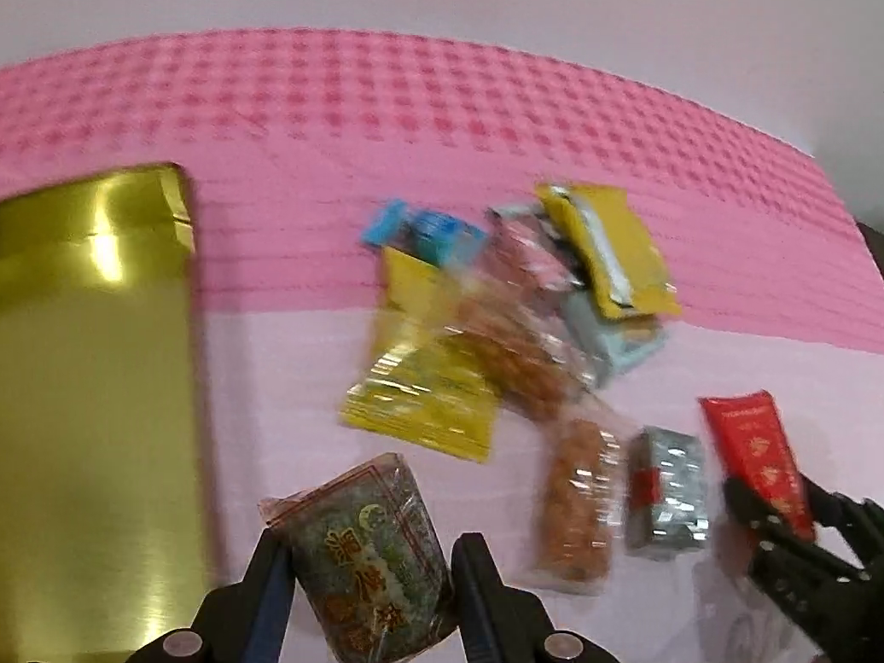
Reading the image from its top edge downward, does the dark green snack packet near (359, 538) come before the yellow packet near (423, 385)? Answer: No
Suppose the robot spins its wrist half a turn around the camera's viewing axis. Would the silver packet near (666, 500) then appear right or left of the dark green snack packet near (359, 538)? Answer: Left
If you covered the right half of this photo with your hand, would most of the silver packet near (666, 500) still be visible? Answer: No
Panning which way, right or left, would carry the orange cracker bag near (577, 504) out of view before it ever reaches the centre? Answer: Left
